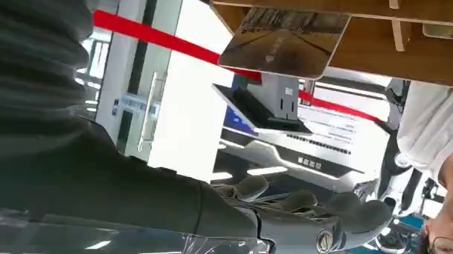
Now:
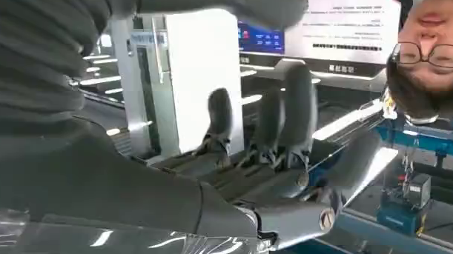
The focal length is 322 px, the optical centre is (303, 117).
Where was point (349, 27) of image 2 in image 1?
[324, 126]
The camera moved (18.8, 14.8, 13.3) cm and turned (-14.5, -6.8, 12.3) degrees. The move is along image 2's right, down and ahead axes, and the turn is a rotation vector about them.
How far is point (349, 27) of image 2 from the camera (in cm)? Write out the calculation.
In image 1: (324, 126)
Lens distortion: small
Corrected for the turn = (324, 126) rotated by (14.5, 6.8, -12.3) degrees = (356, 34)
Parallax in x = 356 - 349 = 7 px, too small to triangulate
Estimated depth ≈ 708.5 cm
